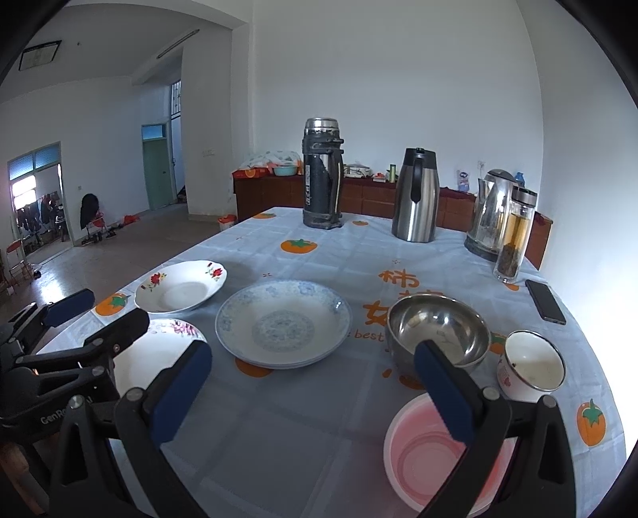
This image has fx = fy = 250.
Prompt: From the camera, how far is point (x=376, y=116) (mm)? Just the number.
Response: 2183

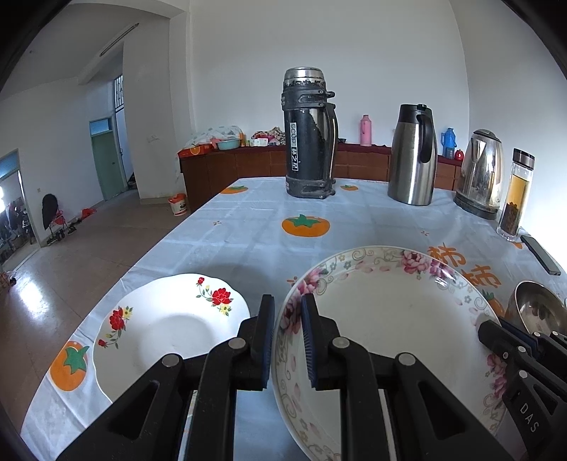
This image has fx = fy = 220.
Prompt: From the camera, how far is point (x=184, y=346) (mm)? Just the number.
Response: 185

